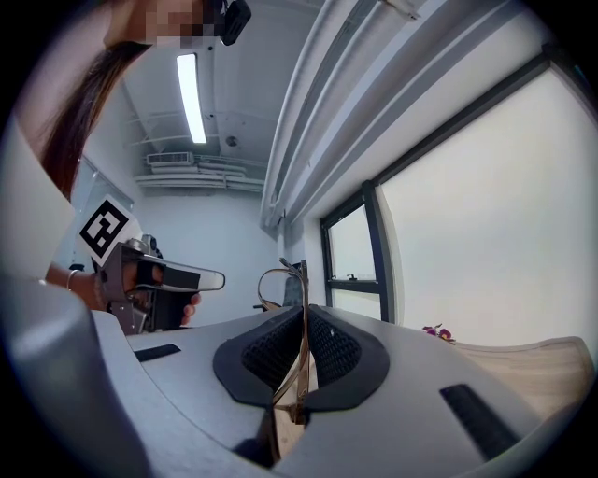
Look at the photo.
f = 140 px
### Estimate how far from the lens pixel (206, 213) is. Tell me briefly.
Looking through the camera, pixel (206, 213) is about 2.464m away.

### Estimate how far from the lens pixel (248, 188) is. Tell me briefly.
Looking through the camera, pixel (248, 188) is about 2.552m away.

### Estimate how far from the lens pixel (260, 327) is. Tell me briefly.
Looking through the camera, pixel (260, 327) is about 0.073m away.

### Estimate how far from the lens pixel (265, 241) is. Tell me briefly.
Looking through the camera, pixel (265, 241) is about 2.696m away.

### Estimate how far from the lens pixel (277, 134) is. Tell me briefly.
Looking through the camera, pixel (277, 134) is about 0.865m away.

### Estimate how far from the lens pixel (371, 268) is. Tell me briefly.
Looking through the camera, pixel (371, 268) is about 1.152m away.

